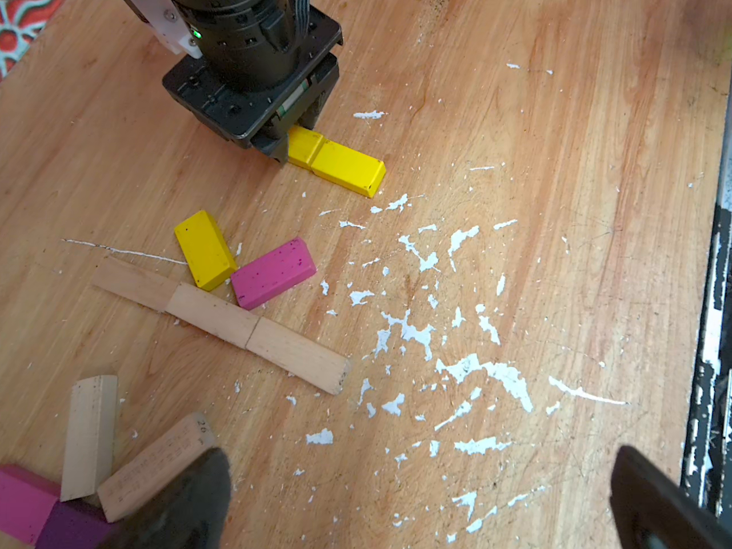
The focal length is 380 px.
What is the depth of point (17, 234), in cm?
35.2
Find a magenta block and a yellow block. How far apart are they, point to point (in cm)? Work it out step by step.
Magenta block: at (281, 268), depth ≈ 29.9 cm
Yellow block: at (212, 264), depth ≈ 30.8 cm
Difference across the image ≈ 5.9 cm
Depth difference = 30.8 − 29.9 = 0.9 cm
Straight-line distance = √(difference across the image² + depth difference²) = √(5.9² + 0.9²) = 6.0 cm
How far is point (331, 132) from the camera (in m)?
0.354
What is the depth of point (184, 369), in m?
0.296
